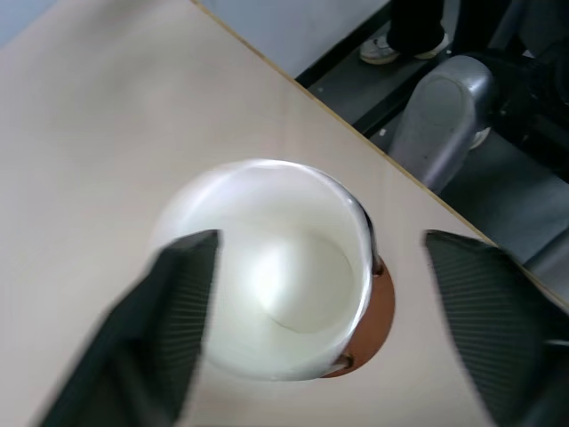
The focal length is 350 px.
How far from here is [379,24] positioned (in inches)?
41.54

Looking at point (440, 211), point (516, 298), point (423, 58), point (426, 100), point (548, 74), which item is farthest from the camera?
point (423, 58)

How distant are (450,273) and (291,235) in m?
0.101

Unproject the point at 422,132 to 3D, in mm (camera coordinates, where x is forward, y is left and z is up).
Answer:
(468, -185, 111)

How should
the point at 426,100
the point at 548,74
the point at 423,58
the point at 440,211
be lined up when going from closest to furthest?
the point at 440,211 → the point at 548,74 → the point at 426,100 → the point at 423,58

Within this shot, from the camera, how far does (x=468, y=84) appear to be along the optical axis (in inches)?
15.49

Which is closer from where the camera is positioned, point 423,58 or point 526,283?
point 526,283

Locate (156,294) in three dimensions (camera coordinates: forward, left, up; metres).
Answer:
(0.066, 0.024, -0.015)

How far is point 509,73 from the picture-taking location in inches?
14.62

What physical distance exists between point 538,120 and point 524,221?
0.650 m

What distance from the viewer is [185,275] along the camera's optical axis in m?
0.073

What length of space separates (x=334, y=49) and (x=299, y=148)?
860mm

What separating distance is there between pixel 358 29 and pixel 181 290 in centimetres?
114.0

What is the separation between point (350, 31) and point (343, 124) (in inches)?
34.64

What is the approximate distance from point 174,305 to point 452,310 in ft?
0.225

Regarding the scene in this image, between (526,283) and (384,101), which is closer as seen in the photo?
(526,283)

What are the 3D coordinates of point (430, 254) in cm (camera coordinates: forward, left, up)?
(10.2, -4.2, -1.2)

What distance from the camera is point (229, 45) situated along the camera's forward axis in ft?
1.164

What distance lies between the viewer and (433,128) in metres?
0.455

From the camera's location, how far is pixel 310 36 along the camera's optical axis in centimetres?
95.6

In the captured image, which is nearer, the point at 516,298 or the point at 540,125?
the point at 516,298

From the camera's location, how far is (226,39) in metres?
0.359

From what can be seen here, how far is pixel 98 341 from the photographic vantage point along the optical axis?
0.197 ft
